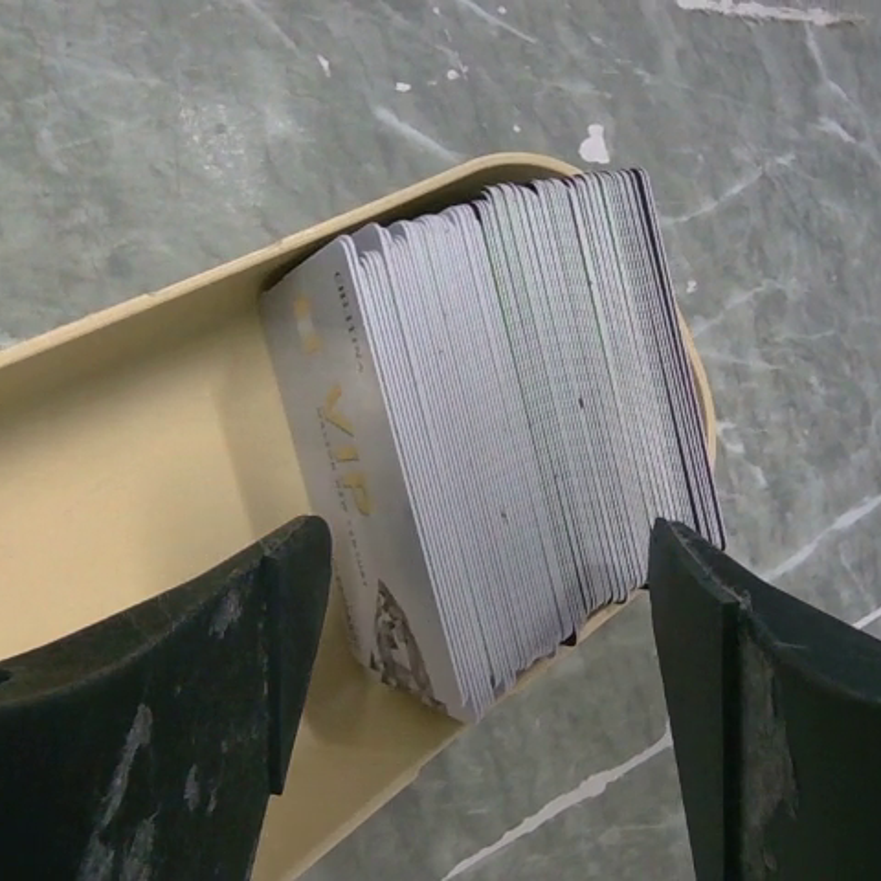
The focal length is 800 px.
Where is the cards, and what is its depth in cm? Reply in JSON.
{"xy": [516, 424], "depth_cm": 15.1}
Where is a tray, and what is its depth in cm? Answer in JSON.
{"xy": [0, 516], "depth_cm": 15.3}
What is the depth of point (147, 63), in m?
0.174
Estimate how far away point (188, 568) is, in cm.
17.1
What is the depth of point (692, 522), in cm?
17.3
